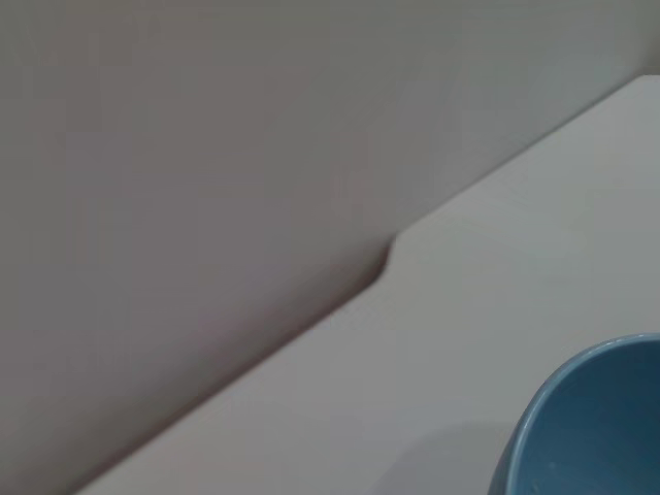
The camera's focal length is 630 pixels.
The step-shaped notch @ (384, 263) or pixel (338, 152): which one is nearer the camera?
Answer:
pixel (338, 152)
Length of the straight line joining pixel (361, 135) and the step-shaped notch @ (384, 263)? Answer in centimeters.
Answer:
12.1 centimetres
Which is farther away in this picture, pixel (420, 419) or pixel (473, 311)?
Answer:
pixel (473, 311)
dist pixel (272, 103) to pixel (473, 311)? Answer in centimeters.
Answer:
18.7 centimetres
How far is pixel (338, 152) from pixel (396, 124)? Answer in centimeters.
Answer:
4.9 centimetres
camera to pixel (272, 103) distance pls
Answer in centimeters.
Answer:
30.6 centimetres
Compute the depth of pixel (512, 129) in camera coordinates. Answer in centimeters.
Answer:
49.5 centimetres
